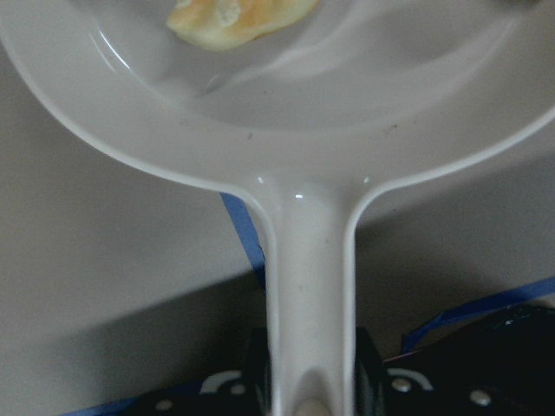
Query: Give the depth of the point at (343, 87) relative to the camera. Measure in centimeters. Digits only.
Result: 19.0
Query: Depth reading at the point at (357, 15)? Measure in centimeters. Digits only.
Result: 18.2
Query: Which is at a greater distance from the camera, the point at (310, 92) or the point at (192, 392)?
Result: point at (192, 392)
